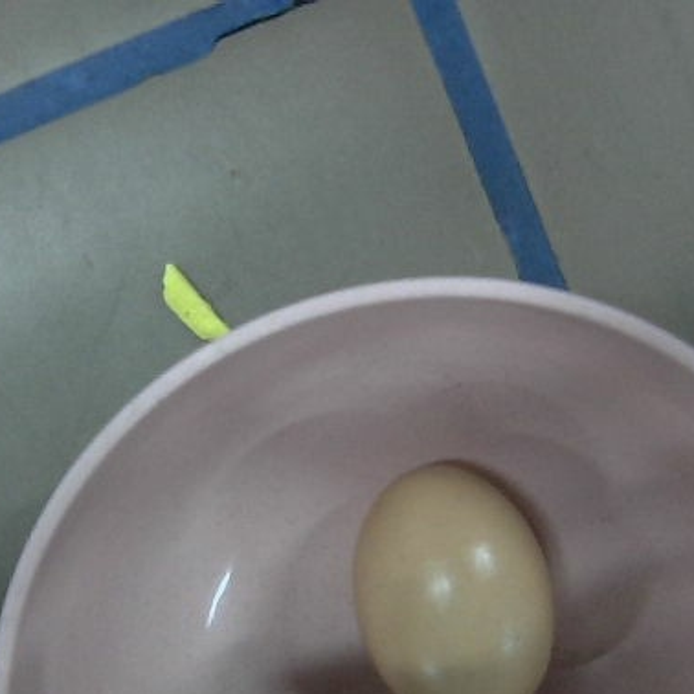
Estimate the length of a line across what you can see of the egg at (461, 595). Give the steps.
Real size ≈ 4.2 cm
Edge pixels: (355, 595), (551, 595)
Size in the image = 551 − 355 = 196 px
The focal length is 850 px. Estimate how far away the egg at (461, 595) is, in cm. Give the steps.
Depth = focal length × real size ÷ size in the image = 850 × 4.2 ÷ 196 = 18.2 cm
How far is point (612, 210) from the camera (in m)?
0.199
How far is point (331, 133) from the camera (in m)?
0.194
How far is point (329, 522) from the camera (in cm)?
19.6
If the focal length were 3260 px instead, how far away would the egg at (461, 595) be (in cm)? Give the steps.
Depth = focal length × real size ÷ size in the image = 3260 × 4.2 ÷ 196 = 69.9 cm
